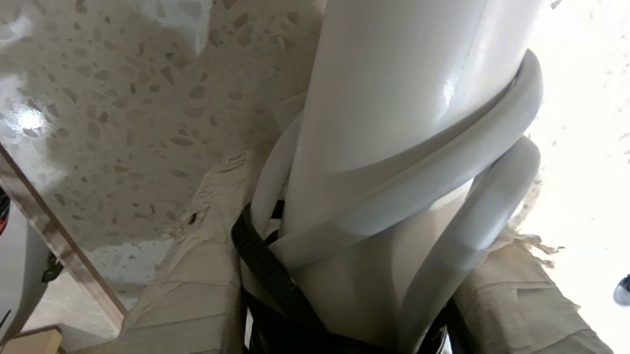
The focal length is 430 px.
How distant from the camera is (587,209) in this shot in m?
0.35

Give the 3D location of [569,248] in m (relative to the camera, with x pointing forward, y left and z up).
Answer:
(0.371, -0.212, -0.060)

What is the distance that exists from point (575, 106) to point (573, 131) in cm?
2.0

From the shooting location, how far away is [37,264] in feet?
2.94

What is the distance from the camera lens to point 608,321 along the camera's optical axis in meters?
0.42

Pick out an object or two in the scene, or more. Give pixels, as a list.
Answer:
- white cord (477, 215)

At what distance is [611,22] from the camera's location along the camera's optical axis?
26.9 cm

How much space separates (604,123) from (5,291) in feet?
3.56

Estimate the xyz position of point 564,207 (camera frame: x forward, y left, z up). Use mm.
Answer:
(349, -195, -24)

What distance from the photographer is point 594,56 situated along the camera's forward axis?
0.28 meters

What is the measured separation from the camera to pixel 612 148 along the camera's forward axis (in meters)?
0.32

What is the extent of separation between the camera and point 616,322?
0.42 meters

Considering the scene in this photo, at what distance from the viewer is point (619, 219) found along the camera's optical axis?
35.3 centimetres
